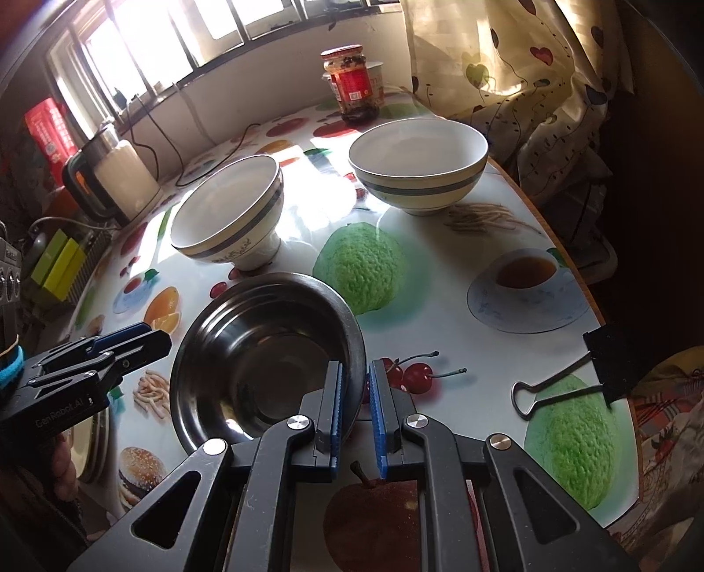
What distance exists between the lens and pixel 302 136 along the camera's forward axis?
40.0 cm

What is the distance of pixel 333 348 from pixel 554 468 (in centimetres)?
15.0

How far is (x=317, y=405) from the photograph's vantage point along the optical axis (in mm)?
90

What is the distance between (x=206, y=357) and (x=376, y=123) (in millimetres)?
398

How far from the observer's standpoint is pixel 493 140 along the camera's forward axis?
1.267 ft

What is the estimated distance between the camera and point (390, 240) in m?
0.214

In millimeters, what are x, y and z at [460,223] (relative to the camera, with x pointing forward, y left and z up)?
(205, -89, 63)

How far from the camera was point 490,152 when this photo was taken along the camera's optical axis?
1.325ft

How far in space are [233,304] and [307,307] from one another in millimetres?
54

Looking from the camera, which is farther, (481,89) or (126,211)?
(126,211)

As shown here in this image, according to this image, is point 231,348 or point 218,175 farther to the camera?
point 218,175

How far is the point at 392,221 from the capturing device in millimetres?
225

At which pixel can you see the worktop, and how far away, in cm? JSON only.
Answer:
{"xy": [506, 335], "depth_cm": 14.8}

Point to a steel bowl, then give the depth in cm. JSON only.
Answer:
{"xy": [264, 352], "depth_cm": 17.4}

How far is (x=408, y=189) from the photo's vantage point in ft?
0.537

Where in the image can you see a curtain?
(506, 57)

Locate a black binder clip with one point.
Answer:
(611, 364)

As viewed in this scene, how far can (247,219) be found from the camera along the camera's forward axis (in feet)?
0.554

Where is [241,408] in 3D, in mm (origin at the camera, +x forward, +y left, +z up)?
(158, 73, -72)

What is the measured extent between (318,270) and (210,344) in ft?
0.332

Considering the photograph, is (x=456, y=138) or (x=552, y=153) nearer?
(x=456, y=138)
